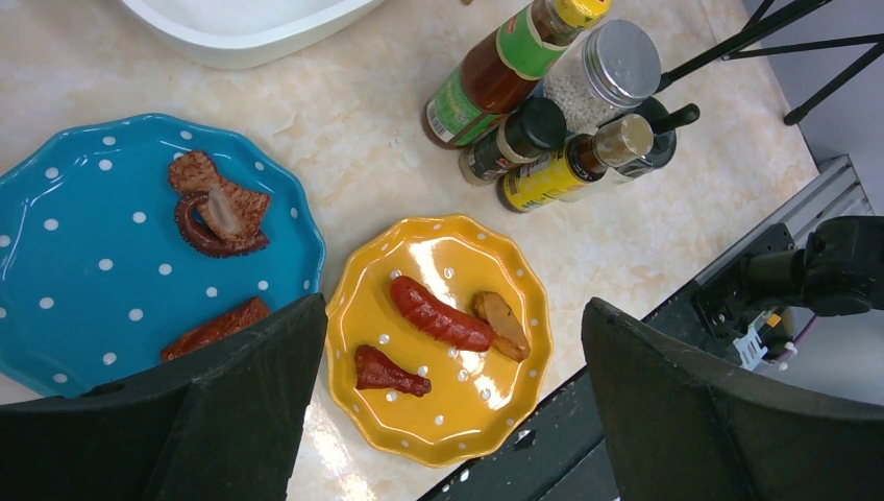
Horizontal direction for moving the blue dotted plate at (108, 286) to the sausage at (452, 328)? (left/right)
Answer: right
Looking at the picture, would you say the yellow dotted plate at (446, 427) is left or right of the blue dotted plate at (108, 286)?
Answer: right
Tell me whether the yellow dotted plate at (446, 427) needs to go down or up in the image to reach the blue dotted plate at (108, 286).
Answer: up
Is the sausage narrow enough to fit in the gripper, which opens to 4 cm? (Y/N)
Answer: Y.
